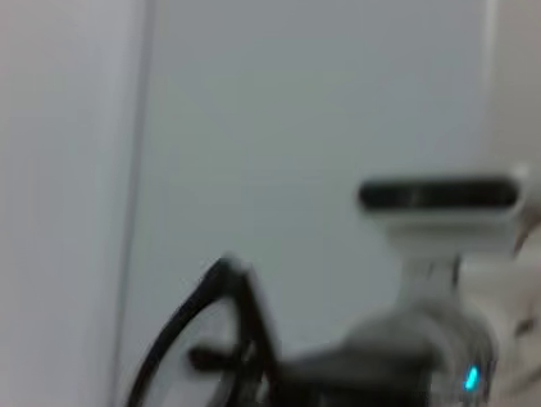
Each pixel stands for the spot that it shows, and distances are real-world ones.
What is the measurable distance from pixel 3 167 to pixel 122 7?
269mm

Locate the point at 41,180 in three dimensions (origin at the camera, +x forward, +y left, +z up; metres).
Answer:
(0.725, 0.214, 0.022)

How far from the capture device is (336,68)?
86.0 centimetres

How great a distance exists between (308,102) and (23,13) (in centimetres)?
32.2

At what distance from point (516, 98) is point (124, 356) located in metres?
1.150

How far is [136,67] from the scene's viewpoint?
0.893 meters

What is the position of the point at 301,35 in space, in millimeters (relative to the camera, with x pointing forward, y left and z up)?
(874, -34, 186)

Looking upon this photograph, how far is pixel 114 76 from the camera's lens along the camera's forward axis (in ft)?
2.770

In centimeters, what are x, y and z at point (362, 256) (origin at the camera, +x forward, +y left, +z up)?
(84.3, -9.8, -5.7)

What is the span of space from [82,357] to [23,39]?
1.120 ft

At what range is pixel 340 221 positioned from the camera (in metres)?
0.851

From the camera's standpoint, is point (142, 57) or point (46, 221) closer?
point (46, 221)

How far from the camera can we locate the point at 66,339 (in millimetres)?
792

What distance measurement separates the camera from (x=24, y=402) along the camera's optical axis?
0.736 metres

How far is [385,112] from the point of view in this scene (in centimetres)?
84.2

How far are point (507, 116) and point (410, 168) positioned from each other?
0.988 m

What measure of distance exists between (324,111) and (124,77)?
0.225 metres

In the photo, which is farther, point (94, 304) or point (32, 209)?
point (94, 304)

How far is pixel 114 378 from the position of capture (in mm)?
907

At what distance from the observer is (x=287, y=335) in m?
0.862
